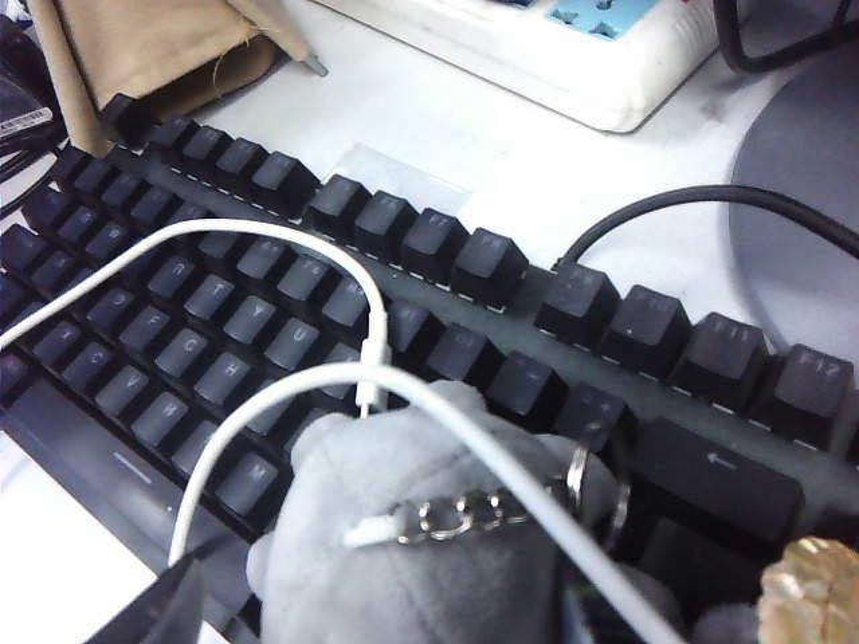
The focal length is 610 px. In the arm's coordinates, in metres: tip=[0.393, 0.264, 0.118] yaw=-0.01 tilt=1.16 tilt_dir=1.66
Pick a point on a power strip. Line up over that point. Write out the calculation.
Power strip: pixel (600, 61)
Spot straight below the gripper: (380, 557)
Error right in the image ≈ 0.056 m
Error up in the image ≈ 0.185 m
Image right, in the arm's axes = (cos(yaw), sin(yaw)) = (cos(-0.01), sin(-0.01)) = (1.000, -0.010)
Image up, in the arm's axes = (-sin(yaw), cos(yaw)) = (0.010, 1.000)
Move = error right · image right + error up · image up = 0.056 · (1.000, -0.010) + 0.185 · (0.010, 1.000) = (0.058, 0.184) m
Target = tip + move = (0.393, 0.264) + (0.058, 0.184) = (0.451, 0.448) m
Length of the move = √(0.058² + 0.184²) = 0.193 m
Lined up already (within 0.02 m)? 0.193 ≥ 0.02, so no
